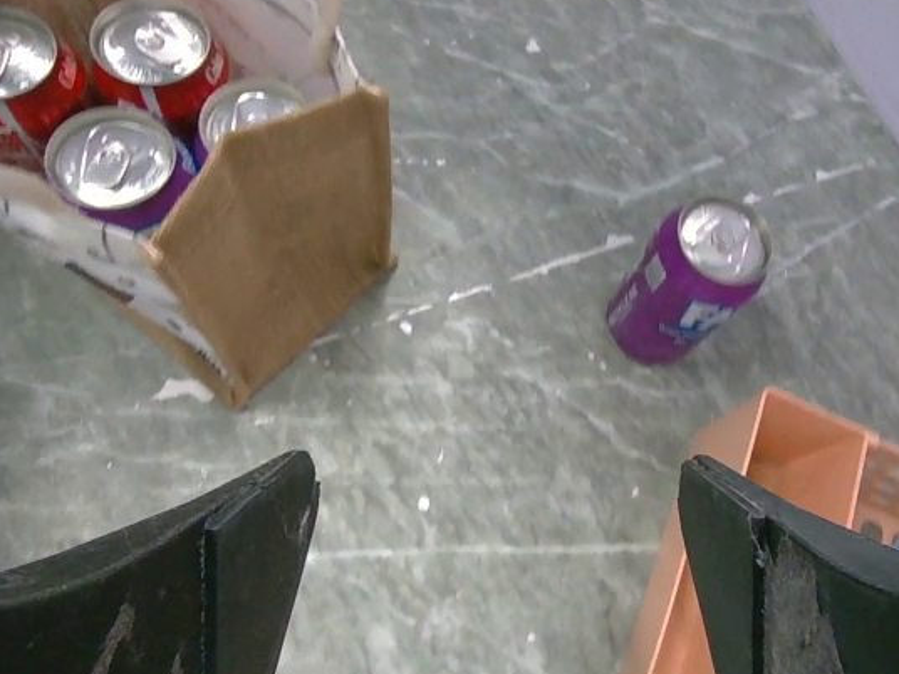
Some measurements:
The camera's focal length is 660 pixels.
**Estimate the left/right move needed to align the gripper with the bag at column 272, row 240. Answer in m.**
0.119 metres left to line up with the bag at column 272, row 240.

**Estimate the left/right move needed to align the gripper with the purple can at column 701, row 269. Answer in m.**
0.095 metres right to line up with the purple can at column 701, row 269.

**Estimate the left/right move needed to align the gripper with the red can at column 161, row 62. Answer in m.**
0.172 metres left to line up with the red can at column 161, row 62.

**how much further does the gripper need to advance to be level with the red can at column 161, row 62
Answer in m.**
It's 0.238 metres.

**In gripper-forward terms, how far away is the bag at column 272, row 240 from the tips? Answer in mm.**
Close to 176 millimetres.

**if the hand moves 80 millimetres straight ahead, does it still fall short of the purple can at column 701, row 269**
Yep

